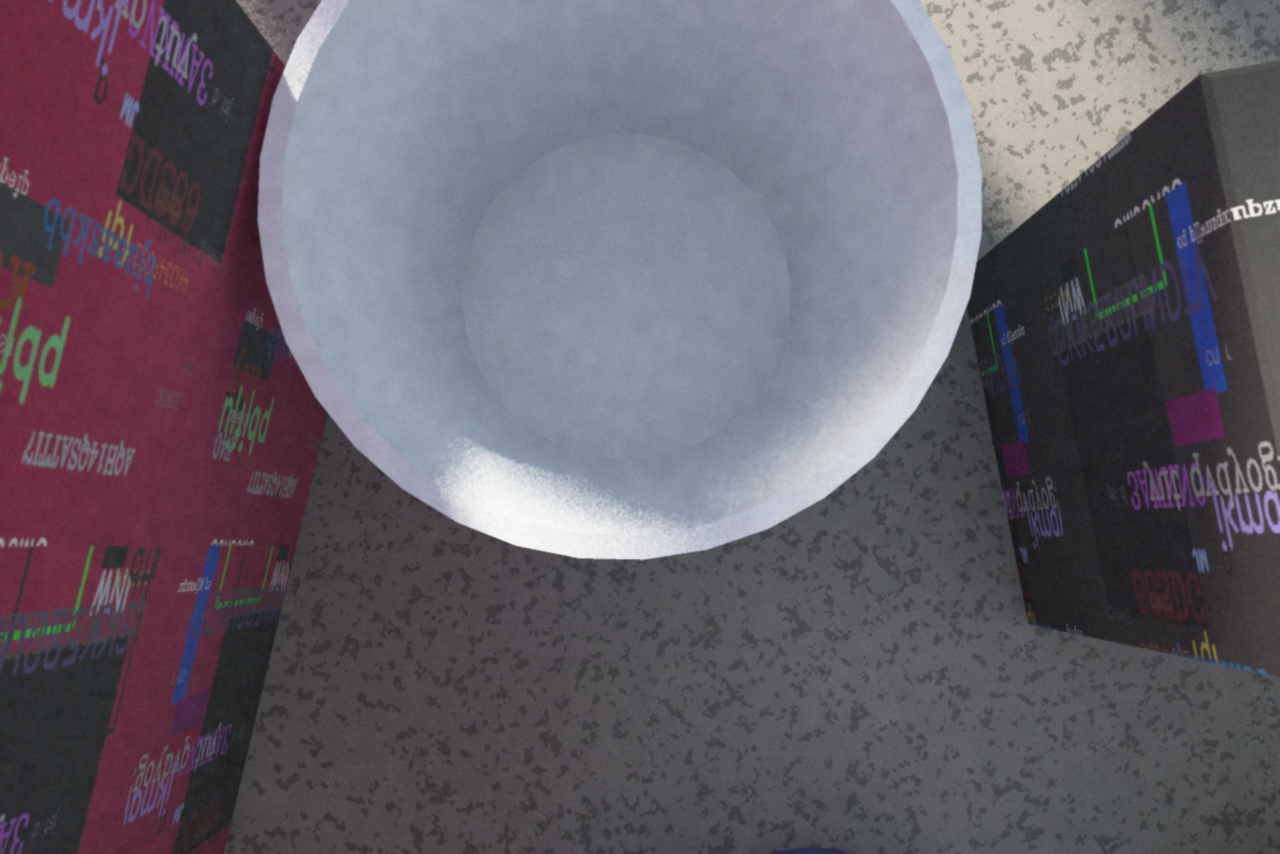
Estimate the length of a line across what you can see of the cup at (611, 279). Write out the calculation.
Real size ~ 8.8 cm
Endpoints: (266, 279), (972, 279)
Apparent size = 972 - 266 = 706 px
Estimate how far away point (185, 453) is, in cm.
20.0
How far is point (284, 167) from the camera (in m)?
0.198
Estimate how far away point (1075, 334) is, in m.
0.218
